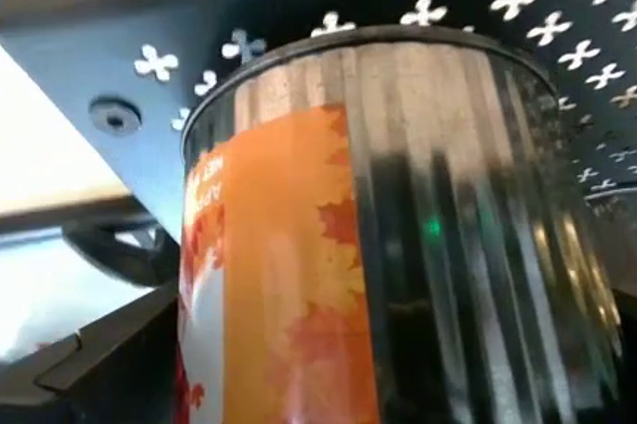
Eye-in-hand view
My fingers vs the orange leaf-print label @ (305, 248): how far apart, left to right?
1.5 cm to the left
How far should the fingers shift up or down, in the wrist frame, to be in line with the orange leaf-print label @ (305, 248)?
2.9 cm up
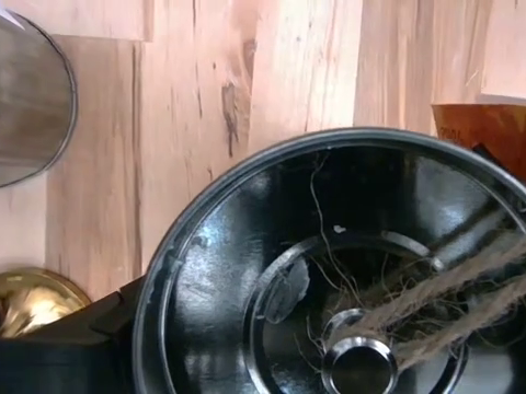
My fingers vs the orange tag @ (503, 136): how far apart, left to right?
3.3 cm to the right
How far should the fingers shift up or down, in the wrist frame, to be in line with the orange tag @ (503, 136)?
4.0 cm up
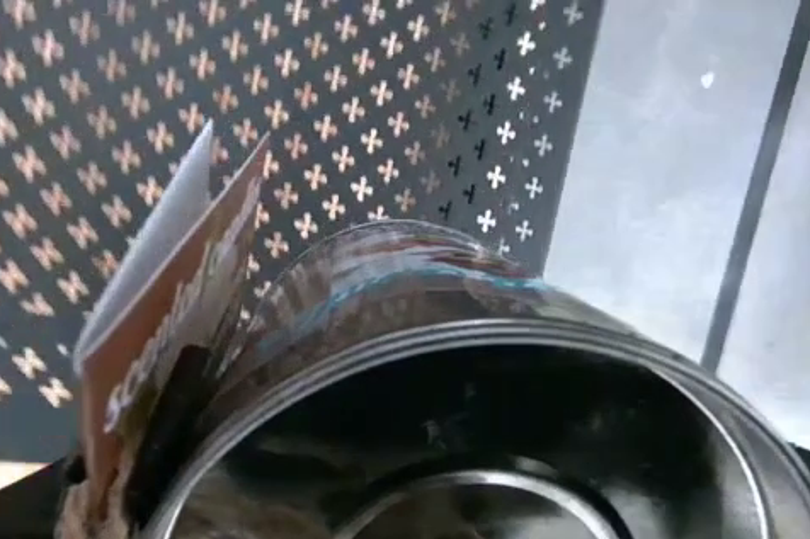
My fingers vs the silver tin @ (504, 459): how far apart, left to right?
0.8 cm to the right
